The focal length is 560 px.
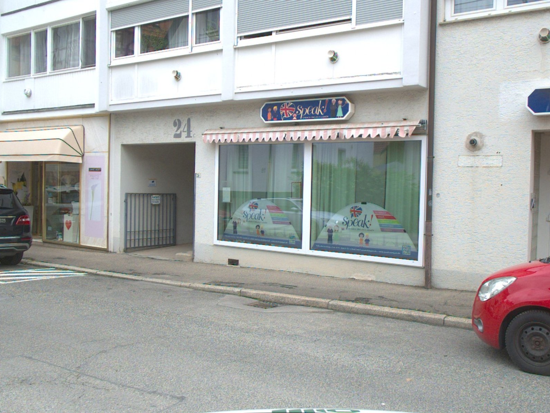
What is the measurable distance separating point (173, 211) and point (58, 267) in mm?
3873

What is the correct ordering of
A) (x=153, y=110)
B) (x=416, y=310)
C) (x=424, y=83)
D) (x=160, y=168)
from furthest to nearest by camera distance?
1. (x=160, y=168)
2. (x=153, y=110)
3. (x=424, y=83)
4. (x=416, y=310)

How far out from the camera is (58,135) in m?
14.4

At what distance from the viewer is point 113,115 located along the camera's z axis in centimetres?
1404

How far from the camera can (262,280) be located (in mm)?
10536

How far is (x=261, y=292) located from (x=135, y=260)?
16.8 feet

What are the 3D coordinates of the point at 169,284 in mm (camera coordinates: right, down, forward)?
(-1962, 1393, 10422)

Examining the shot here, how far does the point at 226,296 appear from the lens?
9464mm

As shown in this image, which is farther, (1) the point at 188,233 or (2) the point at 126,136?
(1) the point at 188,233

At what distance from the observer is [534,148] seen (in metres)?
8.62

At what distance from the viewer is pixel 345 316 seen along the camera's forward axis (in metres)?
8.09

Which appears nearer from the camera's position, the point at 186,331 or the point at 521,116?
the point at 186,331

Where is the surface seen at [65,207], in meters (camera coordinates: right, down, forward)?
(-7.03, 0.04, 18.79)

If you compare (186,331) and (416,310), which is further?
(416,310)

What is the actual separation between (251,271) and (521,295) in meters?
6.91

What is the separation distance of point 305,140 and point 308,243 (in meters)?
1.91

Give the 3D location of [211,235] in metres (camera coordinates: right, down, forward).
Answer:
(-1.40, 0.61, 12.29)

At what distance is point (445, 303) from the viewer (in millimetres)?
8398

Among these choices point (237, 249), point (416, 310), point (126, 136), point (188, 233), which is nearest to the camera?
point (416, 310)

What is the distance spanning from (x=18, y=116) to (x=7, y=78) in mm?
1359

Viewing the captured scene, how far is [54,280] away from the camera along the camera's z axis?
1072cm

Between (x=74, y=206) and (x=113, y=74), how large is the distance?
435cm

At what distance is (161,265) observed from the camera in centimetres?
1258
